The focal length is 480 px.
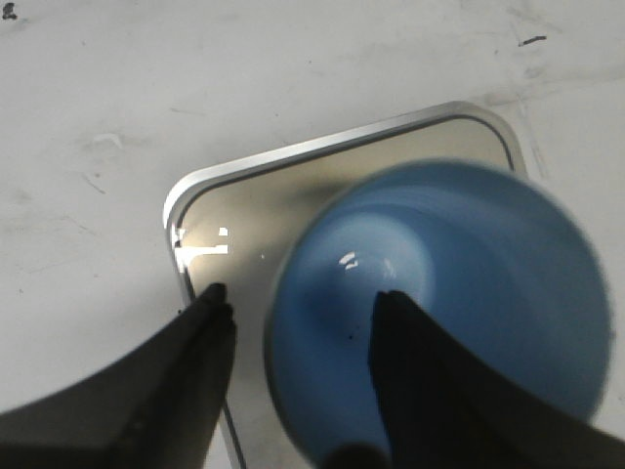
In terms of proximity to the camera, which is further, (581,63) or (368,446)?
(581,63)

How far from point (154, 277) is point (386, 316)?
0.124m

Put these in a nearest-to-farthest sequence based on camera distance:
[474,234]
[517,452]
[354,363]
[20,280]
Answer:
[517,452], [474,234], [354,363], [20,280]

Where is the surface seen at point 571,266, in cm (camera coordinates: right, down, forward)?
(6.2, 1.3, 11.6)

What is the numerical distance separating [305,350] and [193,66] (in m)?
0.131

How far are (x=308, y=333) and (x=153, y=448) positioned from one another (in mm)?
107

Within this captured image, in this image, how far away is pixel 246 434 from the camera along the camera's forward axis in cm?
17.8

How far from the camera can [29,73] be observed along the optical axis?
20.5 centimetres

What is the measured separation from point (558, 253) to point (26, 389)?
0.686 feet

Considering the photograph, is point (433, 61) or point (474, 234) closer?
point (474, 234)

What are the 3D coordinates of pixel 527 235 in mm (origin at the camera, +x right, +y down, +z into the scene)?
(55, 6, 124)

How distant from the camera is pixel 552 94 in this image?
0.235m

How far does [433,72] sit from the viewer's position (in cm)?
22.7

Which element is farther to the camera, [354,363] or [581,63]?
[581,63]

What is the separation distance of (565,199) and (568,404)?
149 mm

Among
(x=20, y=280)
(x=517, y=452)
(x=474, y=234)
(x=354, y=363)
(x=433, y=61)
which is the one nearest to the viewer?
(x=517, y=452)

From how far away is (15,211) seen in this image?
0.668 ft

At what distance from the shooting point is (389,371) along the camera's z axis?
0.388ft

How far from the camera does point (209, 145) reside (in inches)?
8.38

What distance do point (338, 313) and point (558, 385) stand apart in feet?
0.270

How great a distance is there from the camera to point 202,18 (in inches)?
8.44

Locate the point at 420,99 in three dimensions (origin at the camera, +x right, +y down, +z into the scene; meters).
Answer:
(0.050, -0.053, 0.226)

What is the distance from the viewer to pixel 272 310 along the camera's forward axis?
17.5 cm
